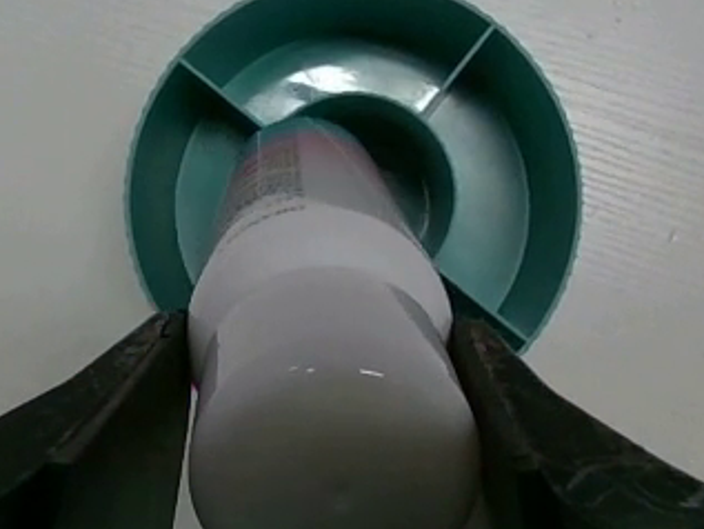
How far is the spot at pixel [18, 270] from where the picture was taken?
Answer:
about 37.6 centimeters
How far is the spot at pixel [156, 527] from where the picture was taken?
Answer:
about 12.2 centimeters
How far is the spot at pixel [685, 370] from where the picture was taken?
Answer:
about 37.9 centimeters
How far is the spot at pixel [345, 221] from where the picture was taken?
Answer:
about 14.7 centimeters
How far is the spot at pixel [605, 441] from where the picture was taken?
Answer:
about 9.2 centimeters
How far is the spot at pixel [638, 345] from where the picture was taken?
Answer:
about 37.9 centimeters
